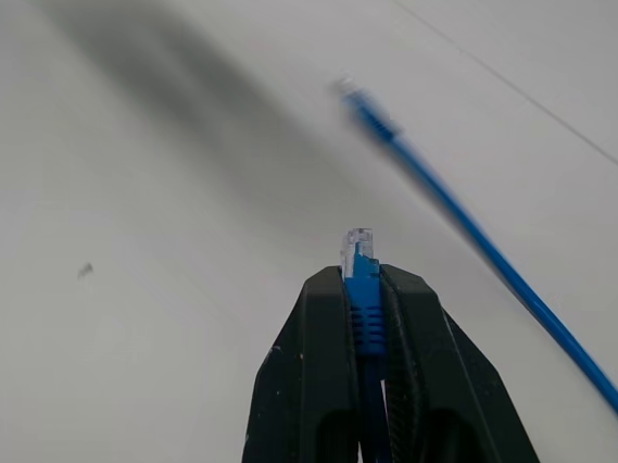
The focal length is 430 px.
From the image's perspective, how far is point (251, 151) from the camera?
0.203 meters

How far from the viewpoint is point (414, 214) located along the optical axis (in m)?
0.186

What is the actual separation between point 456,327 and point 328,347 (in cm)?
2.2

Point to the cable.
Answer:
(366,305)

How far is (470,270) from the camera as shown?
17.2 cm

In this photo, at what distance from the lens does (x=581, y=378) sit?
0.149 m

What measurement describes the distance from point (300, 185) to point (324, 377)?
13.7 centimetres

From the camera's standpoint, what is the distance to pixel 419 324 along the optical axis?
0.070 metres

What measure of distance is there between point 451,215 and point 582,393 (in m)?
0.083

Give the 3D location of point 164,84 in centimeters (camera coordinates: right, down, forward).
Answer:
(-7.6, -7.8, 22.8)

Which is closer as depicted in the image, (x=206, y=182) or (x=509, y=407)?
(x=509, y=407)

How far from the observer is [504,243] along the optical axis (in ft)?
0.591

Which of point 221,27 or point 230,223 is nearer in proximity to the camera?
point 230,223

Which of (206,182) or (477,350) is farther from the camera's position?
(206,182)

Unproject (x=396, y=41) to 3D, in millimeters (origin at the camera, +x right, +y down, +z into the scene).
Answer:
(52, -113, 256)

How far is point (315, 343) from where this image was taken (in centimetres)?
6.8

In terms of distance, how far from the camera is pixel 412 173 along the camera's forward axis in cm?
19.8

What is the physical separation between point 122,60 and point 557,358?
253 millimetres
